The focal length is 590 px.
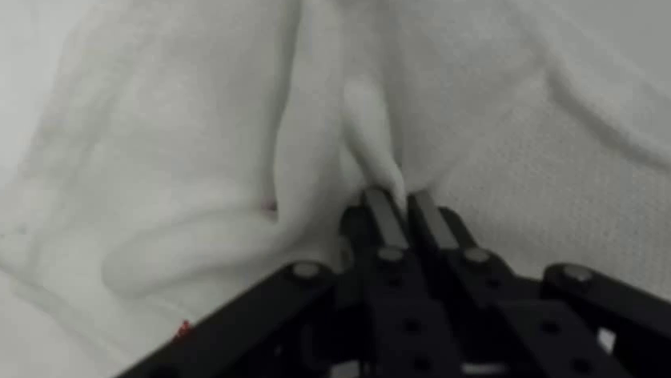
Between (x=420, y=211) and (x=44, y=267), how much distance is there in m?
0.124

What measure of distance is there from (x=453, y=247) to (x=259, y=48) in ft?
0.253

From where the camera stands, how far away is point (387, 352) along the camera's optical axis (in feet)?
0.309

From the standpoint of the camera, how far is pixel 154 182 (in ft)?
0.583

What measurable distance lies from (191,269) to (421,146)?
7.9cm

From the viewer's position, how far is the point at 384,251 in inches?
5.22

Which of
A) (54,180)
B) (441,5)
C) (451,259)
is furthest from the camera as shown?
(54,180)

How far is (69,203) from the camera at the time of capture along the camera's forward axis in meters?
0.184

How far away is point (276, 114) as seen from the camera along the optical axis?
0.561 feet

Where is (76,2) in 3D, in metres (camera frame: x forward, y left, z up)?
(0.164, 0.075, 0.054)

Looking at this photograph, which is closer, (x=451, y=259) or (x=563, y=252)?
(x=451, y=259)

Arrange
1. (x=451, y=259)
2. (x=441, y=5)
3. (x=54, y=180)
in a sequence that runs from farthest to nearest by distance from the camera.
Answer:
1. (x=54, y=180)
2. (x=441, y=5)
3. (x=451, y=259)

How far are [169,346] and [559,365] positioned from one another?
62 mm

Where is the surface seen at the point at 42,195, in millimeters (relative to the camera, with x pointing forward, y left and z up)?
(183, 95, -2)

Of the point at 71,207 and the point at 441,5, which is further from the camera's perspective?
the point at 71,207

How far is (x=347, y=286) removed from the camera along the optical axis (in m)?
0.128

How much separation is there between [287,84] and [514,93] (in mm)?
64

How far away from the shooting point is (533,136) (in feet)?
0.551

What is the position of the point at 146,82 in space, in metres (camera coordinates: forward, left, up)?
(0.170, 0.056, 0.032)

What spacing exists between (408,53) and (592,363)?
0.313ft

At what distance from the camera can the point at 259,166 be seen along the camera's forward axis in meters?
0.175

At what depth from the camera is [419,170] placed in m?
0.171

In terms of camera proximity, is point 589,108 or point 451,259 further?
point 589,108
